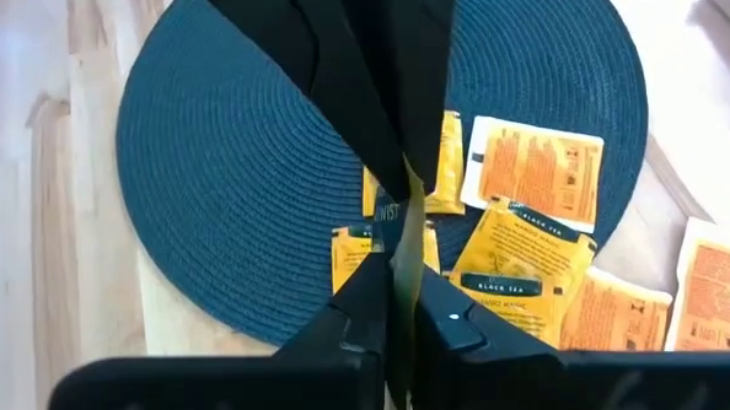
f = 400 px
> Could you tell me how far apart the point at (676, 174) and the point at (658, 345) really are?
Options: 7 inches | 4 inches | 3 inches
4 inches
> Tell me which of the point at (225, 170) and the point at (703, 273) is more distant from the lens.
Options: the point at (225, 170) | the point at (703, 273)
the point at (225, 170)
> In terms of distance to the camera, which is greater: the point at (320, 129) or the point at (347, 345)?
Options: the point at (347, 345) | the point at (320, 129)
the point at (320, 129)
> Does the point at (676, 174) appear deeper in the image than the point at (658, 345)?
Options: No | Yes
Yes
